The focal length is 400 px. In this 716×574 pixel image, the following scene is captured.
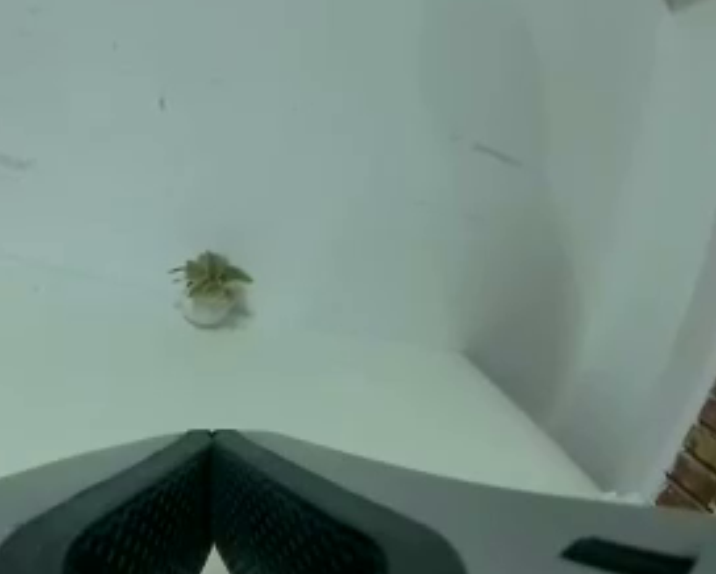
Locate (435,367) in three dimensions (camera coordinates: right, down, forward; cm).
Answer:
(10.9, 11.0, 58.2)

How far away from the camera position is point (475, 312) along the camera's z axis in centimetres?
65.3

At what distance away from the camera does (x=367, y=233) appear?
0.55 meters

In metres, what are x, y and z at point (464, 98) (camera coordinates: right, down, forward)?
(0.158, -0.250, 0.538)

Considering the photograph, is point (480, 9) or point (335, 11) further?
point (480, 9)

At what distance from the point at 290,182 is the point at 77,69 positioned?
1.001 feet

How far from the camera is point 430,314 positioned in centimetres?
62.5

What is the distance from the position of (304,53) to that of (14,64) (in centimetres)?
36.9

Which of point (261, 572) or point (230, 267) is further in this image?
point (230, 267)

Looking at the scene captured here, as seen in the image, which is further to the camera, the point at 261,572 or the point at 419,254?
the point at 419,254

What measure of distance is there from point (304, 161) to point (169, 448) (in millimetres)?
441

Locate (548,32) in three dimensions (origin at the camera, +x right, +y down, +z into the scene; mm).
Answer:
(316, -364, 558)

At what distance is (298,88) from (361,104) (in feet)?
0.28

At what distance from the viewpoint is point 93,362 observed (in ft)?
0.96

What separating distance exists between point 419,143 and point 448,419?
34.0 centimetres

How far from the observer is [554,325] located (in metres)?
0.73

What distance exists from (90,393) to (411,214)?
1.476ft

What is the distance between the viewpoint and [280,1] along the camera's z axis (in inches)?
16.21

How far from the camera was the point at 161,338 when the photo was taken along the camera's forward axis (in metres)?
0.38

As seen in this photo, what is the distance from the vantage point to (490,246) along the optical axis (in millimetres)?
625

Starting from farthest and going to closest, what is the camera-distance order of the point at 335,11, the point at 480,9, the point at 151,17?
the point at 480,9 > the point at 335,11 > the point at 151,17

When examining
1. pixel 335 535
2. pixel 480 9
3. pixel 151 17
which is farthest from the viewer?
pixel 480 9

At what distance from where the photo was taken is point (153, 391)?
29.8 centimetres
